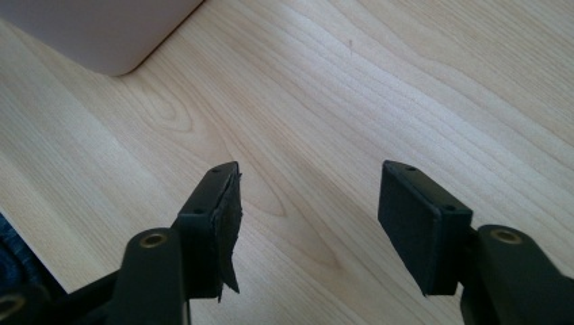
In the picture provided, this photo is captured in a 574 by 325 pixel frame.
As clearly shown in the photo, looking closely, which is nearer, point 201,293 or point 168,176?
point 201,293

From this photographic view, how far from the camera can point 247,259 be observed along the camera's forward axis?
0.535ft

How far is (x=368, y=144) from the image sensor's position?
0.545 feet

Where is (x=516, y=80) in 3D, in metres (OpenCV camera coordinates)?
(0.129, -0.046, 0.163)

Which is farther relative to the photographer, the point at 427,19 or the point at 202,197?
the point at 427,19

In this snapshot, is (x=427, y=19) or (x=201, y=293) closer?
(x=201, y=293)

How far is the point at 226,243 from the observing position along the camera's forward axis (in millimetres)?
80

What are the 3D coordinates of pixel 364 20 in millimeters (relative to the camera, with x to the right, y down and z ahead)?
(48, -86, 178)

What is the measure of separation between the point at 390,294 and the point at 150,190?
0.15 metres

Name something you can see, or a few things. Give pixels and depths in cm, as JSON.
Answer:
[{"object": "pink box", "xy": [102, 33], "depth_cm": 15.4}]

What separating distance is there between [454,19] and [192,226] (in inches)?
7.40

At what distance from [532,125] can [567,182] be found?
0.03m

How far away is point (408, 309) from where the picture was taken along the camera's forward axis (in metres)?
0.15

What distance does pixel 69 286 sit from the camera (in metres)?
0.17

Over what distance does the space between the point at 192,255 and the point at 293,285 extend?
0.334 feet

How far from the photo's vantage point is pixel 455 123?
0.16 m

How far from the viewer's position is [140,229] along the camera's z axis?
0.565ft

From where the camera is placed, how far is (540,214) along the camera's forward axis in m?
0.15
